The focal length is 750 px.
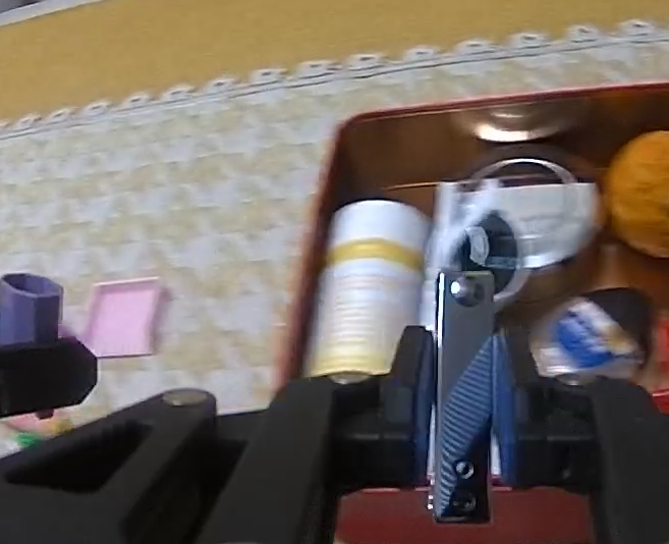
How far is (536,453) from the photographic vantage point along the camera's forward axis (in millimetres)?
94

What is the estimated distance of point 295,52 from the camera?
1.676 feet

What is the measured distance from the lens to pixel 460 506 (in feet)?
0.361

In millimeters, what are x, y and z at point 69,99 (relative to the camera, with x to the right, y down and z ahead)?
(-213, -129, 565)

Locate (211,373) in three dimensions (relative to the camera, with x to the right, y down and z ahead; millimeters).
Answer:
(-60, 49, 362)

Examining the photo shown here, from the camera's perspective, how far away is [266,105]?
0.481 meters

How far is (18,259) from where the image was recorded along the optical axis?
1.510ft

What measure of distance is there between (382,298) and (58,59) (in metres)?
0.456

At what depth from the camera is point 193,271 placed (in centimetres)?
40.8

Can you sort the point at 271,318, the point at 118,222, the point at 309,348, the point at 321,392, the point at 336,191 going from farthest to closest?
1. the point at 118,222
2. the point at 271,318
3. the point at 336,191
4. the point at 309,348
5. the point at 321,392

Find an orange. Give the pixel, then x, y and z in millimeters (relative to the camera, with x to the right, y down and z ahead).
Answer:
(665,179), at (132, -35, 281)

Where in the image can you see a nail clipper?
(461, 378)

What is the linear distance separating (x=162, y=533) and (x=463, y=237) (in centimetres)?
24.0

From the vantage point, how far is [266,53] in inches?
20.52

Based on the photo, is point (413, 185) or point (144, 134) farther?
point (144, 134)

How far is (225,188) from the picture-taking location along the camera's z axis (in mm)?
443

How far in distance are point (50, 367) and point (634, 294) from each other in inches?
8.80

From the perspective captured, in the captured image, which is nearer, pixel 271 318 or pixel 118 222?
pixel 271 318

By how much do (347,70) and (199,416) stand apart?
0.417 m
